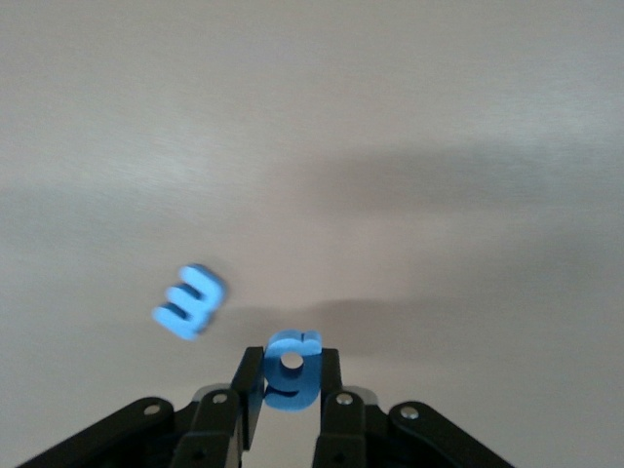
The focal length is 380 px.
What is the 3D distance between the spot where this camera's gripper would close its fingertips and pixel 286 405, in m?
0.019

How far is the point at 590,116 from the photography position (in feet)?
0.597

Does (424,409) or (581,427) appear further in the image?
(581,427)

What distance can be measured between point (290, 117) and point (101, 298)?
0.142 m

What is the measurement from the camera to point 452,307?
0.200 m

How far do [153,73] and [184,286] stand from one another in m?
0.108

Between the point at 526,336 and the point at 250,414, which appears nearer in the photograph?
the point at 250,414

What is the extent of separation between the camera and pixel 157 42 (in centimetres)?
18.3

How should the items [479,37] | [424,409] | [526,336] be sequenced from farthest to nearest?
[526,336]
[479,37]
[424,409]

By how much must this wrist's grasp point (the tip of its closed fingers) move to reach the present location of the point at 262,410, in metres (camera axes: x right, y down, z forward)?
(-0.019, 0.036, 0.050)

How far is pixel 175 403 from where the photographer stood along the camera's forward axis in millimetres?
216

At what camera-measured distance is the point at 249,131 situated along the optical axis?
0.620 ft

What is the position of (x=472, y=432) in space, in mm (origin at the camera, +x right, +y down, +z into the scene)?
(89, 110, 212)

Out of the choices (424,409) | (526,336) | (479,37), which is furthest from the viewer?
(526,336)

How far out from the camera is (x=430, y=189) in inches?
7.50

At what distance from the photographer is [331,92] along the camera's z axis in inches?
7.26

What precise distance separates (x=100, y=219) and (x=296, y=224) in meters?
0.104

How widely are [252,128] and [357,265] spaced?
3.47 inches

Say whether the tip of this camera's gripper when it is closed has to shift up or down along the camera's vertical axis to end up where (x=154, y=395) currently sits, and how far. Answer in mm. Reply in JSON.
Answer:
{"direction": "down", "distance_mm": 28}

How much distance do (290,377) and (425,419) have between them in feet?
0.184

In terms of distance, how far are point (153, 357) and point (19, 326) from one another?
0.253 feet

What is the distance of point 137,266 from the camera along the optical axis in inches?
7.99

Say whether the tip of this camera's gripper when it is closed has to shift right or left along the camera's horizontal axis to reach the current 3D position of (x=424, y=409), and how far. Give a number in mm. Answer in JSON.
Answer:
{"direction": "right", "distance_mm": 43}

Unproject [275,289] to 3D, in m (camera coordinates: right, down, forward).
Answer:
(-0.021, 0.027, 0.202)

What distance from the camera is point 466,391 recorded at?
208 mm

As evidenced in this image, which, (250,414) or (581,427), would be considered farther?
(581,427)

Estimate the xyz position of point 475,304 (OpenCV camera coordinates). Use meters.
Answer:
(0.085, 0.035, 0.200)
